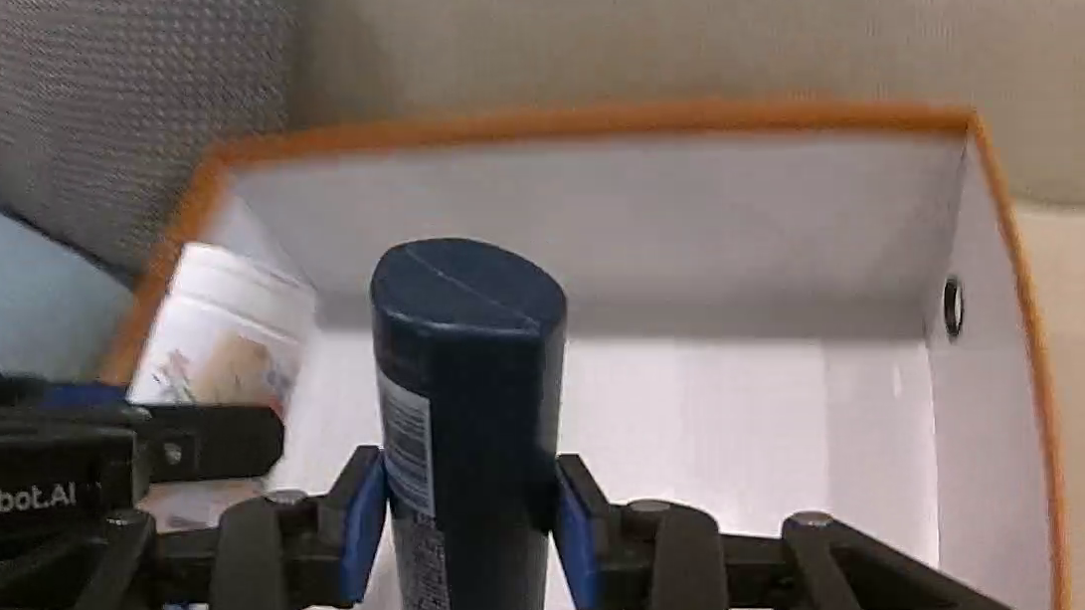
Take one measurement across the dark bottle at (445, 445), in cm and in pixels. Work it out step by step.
Physical span: about 2.7 cm
Edges: (383, 446), (556, 444)
Span in the image = sqrt((556 - 383)^2 + (446 - 444)^2) = 173 px
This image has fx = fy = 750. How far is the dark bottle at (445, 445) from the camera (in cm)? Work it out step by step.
Depth = focal length * physical span / span in the image = 750 * 2.7 / 173 = 11.7 cm
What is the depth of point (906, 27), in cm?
26.6
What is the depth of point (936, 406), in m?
0.26
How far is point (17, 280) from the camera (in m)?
0.39
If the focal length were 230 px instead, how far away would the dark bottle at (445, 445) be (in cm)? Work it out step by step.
Depth = focal length * physical span / span in the image = 230 * 2.7 / 173 = 3.6 cm
